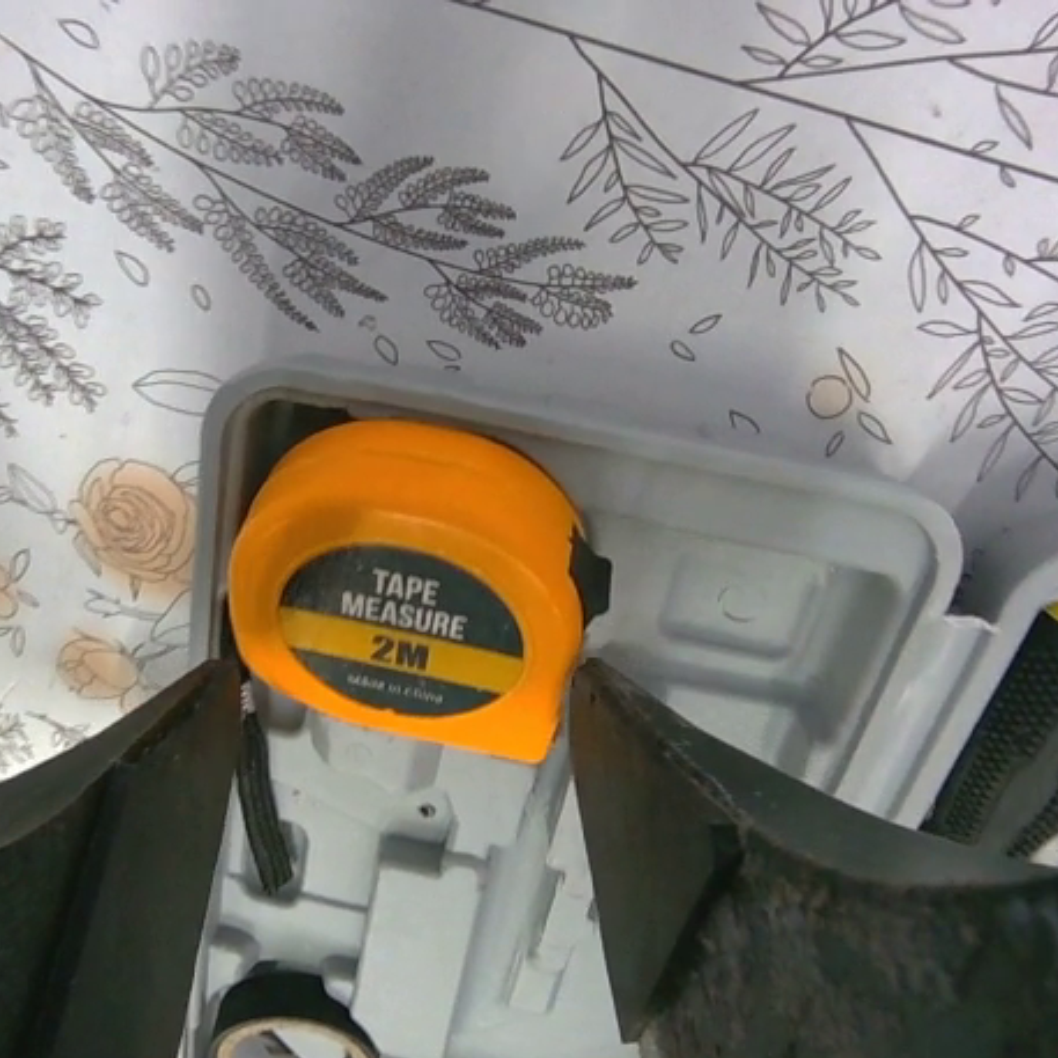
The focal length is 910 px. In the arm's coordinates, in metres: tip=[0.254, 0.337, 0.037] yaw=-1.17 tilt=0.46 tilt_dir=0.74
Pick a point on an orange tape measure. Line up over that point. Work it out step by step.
Orange tape measure: at (410, 589)
Spot straight below the gripper: (404, 671)
Gap right in the picture ~ 0.001 m
Gap up in the picture ~ 0.018 m
Picture right, in the arm's axes = (cos(yaw), sin(yaw)) = (cos(-1.17), sin(-1.17)) = (0.390, -0.921)
Picture up, in the arm's axes = (-sin(yaw), cos(yaw)) = (0.921, 0.390)
Move = gap right * picture right + gap up * picture up = 0.001 * (0.390, -0.921) + 0.018 * (0.921, 0.390) = (0.017, 0.006) m
New position = tip + move = (0.254, 0.337) + (0.017, 0.006) = (0.271, 0.343) m
Length of the move = sqrt(0.017**2 + 0.006**2) = 0.018 m
Lined up before the move (within 0.02 m)? 0.018 < 0.02, so yes
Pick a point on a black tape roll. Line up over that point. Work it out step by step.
Black tape roll: at (295, 1054)
Spot straight below the gripper: (404, 671)
Gap right in the picture ~ -0.033 m
Gap up in the picture ~ -0.129 m
Picture right, in the arm's axes = (cos(yaw), sin(yaw)) = (cos(-1.17), sin(-1.17)) = (0.390, -0.921)
Picture up, in the arm's axes = (-sin(yaw), cos(yaw)) = (0.921, 0.390)
Move = gap right * picture right + gap up * picture up = -0.033 * (0.390, -0.921) + (-0.129) * (0.921, 0.390) = (-0.132, -0.020) m
New position = tip + move = (0.254, 0.337) + (-0.132, -0.020) = (0.122, 0.317) m
Length of the move = sqrt((-0.132)**2 + (-0.020)**2) = 0.134 m
Lined up before the move (within 0.02 m)? 0.134 >= 0.02, so no
